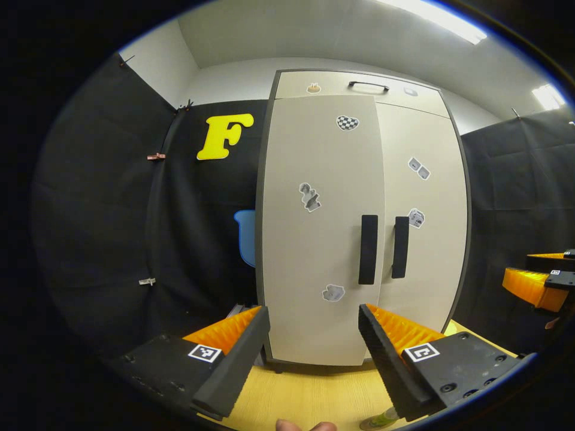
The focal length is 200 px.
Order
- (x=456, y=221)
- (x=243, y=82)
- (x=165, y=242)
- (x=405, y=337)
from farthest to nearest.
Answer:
(x=243, y=82), (x=165, y=242), (x=456, y=221), (x=405, y=337)

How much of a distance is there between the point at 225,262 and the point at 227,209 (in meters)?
0.309

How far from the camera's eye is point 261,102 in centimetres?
102.8

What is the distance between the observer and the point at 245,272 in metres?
0.925

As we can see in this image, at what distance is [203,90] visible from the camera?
1.030m

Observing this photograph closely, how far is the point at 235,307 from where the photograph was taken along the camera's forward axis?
65.6 centimetres

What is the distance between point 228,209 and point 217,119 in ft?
2.145

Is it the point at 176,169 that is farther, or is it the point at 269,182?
the point at 176,169

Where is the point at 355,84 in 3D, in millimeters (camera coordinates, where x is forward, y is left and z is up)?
(438, -192, 468)

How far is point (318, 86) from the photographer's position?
45.8 cm

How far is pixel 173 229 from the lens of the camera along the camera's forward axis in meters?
0.906

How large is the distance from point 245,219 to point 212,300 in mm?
550

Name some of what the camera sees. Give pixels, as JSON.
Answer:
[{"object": "cabinet", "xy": [362, 227]}, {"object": "wooden table", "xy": [302, 395]}]

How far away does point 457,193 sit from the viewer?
35.9 centimetres

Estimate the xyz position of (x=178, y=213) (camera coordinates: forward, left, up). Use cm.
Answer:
(91.3, 58.7, 1.5)

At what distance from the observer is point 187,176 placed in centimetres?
94.1

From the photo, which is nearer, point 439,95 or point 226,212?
point 439,95

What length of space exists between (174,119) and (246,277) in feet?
3.912
